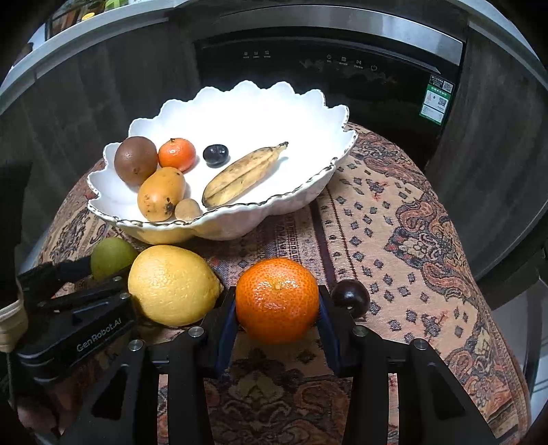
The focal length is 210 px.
Determine whether the mango or the white scalloped bowl is closer to the camera.
1. the mango 2. the white scalloped bowl
1.
Would you mind estimating how wide the orange at (276,292) is?
1. 24mm 2. 41mm 3. 112mm 4. 67mm
2.
Between the mango at (158,195) and the orange at (276,292), how far is it?
1. 136mm 2. 236mm
1.
What is the distance between the camera and the orange at (276,292)?
1. 94mm 2. 61mm
1.
